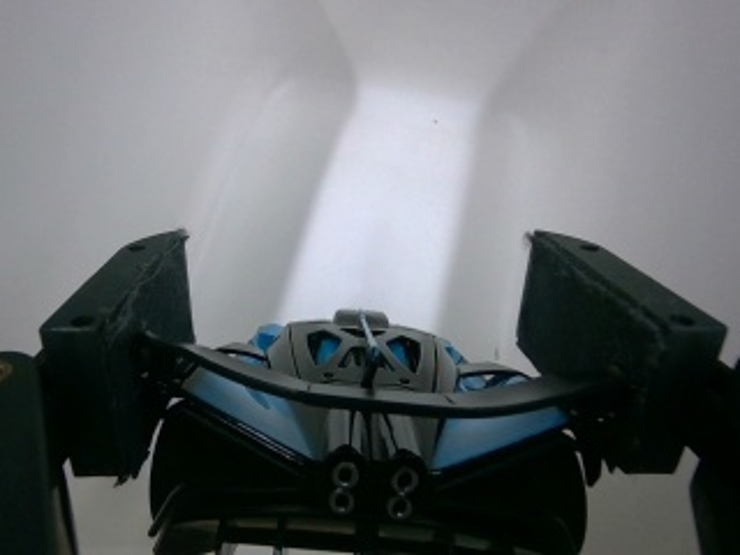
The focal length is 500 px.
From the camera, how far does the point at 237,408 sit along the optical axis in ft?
0.262

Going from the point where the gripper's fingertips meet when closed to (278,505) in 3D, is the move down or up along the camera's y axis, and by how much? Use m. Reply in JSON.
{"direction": "down", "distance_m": 0.032}

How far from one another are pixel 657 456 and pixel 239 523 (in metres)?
0.067

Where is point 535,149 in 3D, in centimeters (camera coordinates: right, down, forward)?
(8.6, -6.8, 27.3)

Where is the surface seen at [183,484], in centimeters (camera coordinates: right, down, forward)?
(-2.9, 3.3, 7.6)

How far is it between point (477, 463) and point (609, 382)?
2.6cm

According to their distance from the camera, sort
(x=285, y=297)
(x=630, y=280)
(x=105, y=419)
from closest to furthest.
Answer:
(x=105, y=419) → (x=630, y=280) → (x=285, y=297)

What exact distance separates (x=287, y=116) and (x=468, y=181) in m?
0.107

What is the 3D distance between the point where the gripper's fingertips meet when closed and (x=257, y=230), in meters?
0.156

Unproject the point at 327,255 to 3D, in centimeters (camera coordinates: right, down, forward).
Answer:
(-2.2, -1.1, 25.0)

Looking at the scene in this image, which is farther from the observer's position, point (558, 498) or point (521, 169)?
point (521, 169)

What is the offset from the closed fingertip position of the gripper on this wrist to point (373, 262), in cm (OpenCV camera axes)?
(0.2, -0.9, 13.7)

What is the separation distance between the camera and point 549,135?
27.6 centimetres

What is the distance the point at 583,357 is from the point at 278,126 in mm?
228

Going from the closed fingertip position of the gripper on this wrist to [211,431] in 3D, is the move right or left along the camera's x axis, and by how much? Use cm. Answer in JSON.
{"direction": "left", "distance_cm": 2.5}

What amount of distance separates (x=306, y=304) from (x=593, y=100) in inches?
7.47

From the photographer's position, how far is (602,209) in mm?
258

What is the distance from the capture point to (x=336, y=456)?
7.4cm

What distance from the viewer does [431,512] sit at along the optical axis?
0.076 meters

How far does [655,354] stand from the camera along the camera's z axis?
0.261 ft

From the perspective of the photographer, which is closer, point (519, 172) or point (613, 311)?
point (613, 311)

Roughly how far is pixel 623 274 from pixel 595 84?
0.748 ft

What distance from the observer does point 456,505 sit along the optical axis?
3.02 inches

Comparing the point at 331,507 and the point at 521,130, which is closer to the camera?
the point at 331,507

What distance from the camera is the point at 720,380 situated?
3.15 inches

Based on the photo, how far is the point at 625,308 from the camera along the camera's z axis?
0.283 ft

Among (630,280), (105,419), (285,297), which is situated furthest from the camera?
(285,297)
